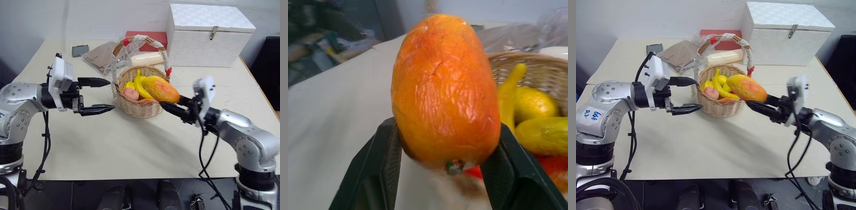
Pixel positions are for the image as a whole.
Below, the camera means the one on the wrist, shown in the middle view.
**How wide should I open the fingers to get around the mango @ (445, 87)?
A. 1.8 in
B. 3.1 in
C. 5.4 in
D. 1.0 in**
A.

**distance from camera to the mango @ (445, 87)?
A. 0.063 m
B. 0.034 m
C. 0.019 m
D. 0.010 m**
A.

